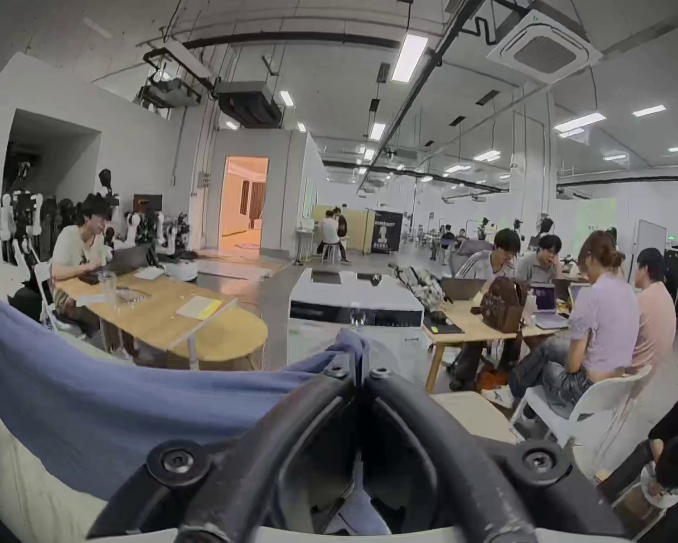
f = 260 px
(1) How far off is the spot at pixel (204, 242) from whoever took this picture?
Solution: ~19.0 ft
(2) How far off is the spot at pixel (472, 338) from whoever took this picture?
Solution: ~3.4 ft
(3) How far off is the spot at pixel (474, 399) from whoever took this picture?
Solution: ~2.8 ft
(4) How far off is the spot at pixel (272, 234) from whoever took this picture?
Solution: ~19.3 ft
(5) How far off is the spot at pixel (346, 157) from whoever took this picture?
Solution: ~24.5 ft
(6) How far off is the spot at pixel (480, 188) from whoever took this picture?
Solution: ~22.3 ft
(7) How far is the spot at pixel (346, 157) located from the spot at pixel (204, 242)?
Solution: ~16.0 ft
